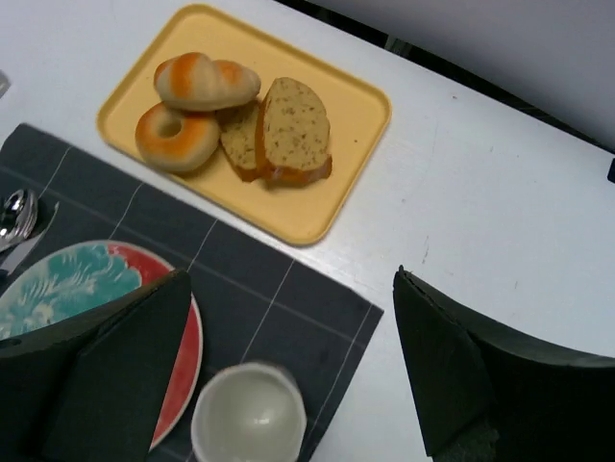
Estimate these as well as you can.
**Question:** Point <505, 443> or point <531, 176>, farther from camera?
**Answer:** Point <531, 176>.

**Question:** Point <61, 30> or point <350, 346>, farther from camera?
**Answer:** Point <61, 30>.

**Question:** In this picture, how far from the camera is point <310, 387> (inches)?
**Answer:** 15.0 inches.

